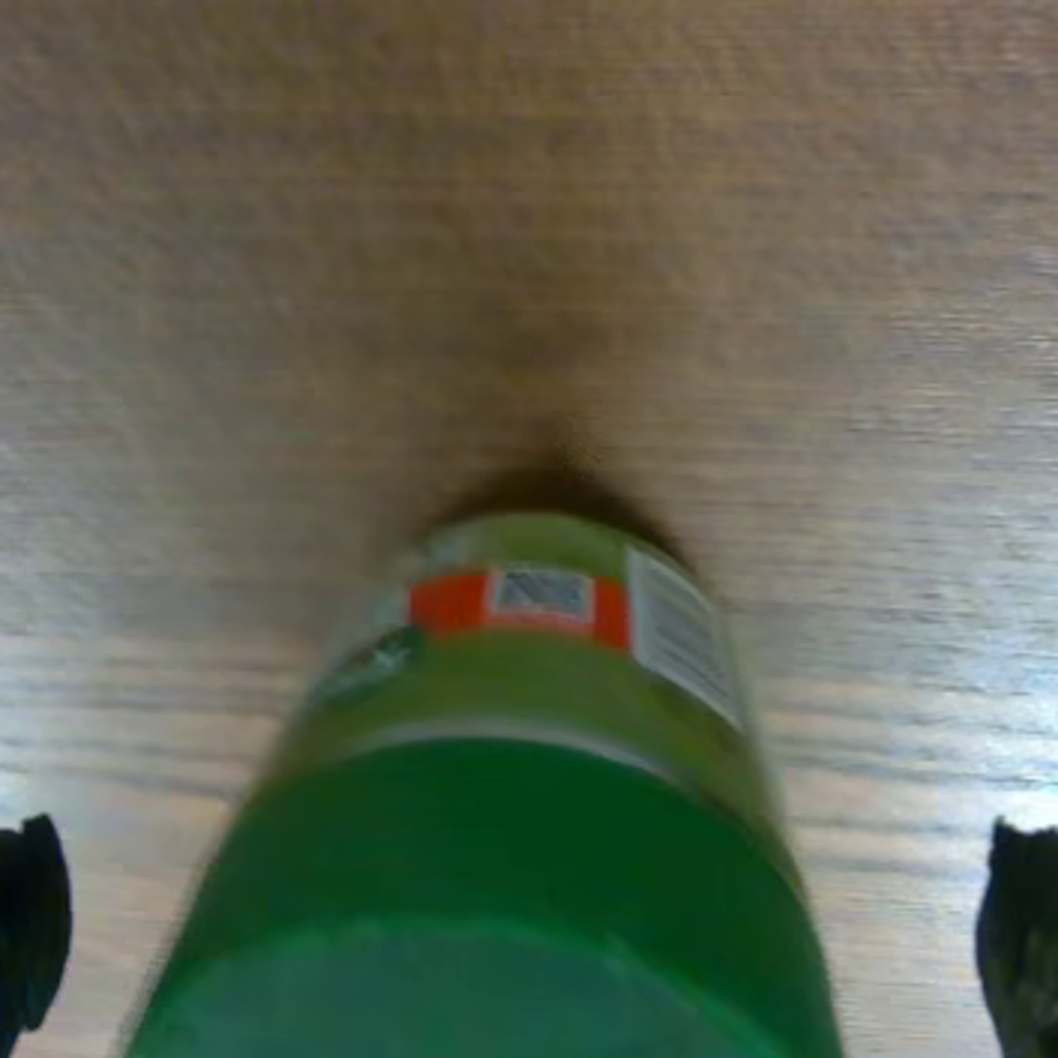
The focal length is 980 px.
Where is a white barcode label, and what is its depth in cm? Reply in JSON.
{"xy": [543, 594], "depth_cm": 11.5}
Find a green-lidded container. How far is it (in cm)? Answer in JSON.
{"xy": [502, 900], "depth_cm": 7.3}
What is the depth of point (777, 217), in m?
0.126
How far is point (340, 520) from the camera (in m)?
0.150
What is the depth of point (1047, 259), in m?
0.125
